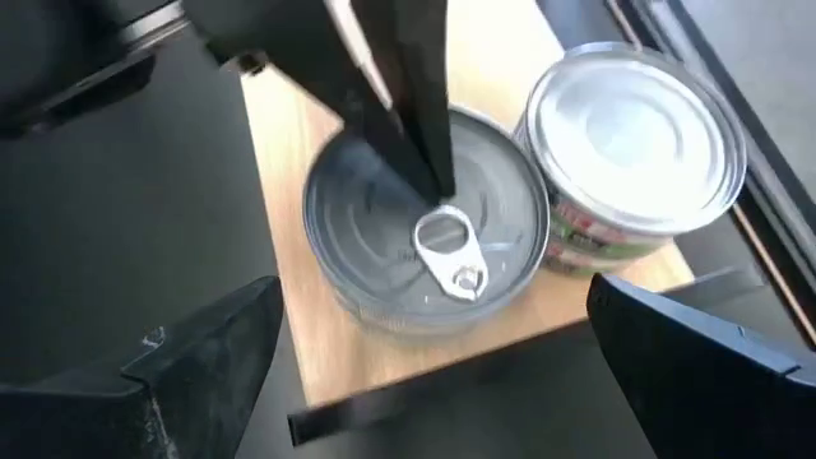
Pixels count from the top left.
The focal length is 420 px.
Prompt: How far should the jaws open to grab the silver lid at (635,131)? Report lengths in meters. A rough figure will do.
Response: 0.09

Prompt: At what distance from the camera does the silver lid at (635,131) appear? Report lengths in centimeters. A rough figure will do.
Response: 16

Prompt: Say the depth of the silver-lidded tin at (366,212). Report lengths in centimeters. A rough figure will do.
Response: 15

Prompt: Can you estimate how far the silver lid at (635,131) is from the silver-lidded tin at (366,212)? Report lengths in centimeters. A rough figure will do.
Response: 11

